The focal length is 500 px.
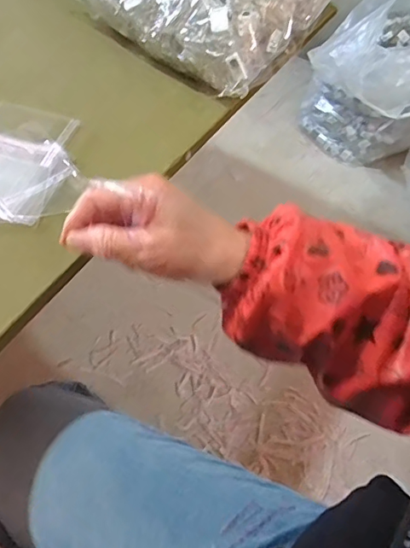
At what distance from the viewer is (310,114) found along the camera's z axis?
4.402 ft

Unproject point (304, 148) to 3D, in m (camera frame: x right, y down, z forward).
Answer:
(0.263, -0.333, 1.319)

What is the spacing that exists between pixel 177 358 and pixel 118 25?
1.962ft

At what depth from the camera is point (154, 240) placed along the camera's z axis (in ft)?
0.998

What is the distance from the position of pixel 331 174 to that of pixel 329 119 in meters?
0.148

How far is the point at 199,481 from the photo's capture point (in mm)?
408

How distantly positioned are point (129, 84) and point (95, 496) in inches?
16.18

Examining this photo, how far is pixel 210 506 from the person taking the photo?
0.395 metres

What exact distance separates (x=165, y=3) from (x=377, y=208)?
89.1cm

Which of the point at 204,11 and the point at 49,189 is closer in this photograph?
the point at 49,189

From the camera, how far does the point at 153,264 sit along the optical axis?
1.018 ft

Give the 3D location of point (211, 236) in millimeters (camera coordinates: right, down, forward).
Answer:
(4, -24, 313)

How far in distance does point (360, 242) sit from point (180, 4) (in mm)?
317

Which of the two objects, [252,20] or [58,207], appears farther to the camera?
[252,20]

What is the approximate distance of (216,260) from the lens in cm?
31.5

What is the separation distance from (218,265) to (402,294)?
0.384ft

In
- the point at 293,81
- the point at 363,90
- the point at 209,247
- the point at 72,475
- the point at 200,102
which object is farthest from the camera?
the point at 293,81

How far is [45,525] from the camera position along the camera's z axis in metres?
0.389

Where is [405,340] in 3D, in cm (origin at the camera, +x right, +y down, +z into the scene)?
(12.9, 4.1, 33.7)

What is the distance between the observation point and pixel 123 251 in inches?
12.08

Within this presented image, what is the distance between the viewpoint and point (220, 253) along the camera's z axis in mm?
315

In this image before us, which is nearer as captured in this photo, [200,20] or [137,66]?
[200,20]

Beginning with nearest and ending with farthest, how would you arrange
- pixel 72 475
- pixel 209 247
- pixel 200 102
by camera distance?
pixel 209 247 → pixel 72 475 → pixel 200 102
